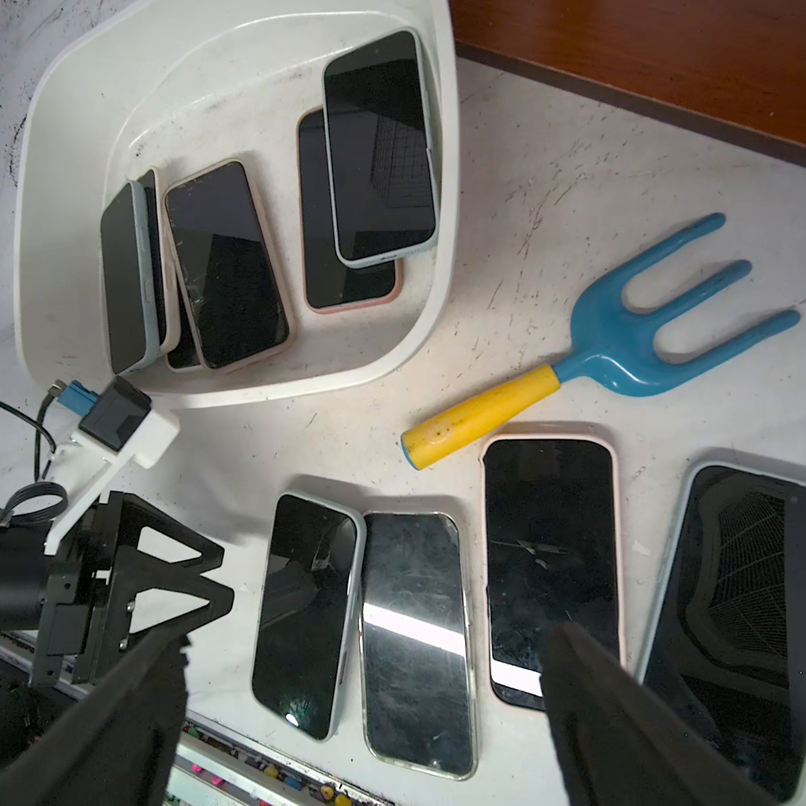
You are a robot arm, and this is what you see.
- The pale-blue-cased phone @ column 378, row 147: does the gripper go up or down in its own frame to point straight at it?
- up
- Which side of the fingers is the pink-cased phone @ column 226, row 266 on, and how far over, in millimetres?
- left 111 millimetres
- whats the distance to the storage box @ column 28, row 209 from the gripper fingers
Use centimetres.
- around 43.2 centimetres
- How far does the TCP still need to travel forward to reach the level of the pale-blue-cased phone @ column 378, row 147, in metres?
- around 0.301 metres
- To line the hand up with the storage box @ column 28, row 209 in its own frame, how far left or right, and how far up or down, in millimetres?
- left 274 millimetres / up 51 millimetres
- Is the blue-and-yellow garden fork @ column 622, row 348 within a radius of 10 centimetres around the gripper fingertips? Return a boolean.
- false
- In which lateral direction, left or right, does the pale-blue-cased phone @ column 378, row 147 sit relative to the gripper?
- right
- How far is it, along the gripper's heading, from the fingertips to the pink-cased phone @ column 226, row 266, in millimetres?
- around 306 millimetres
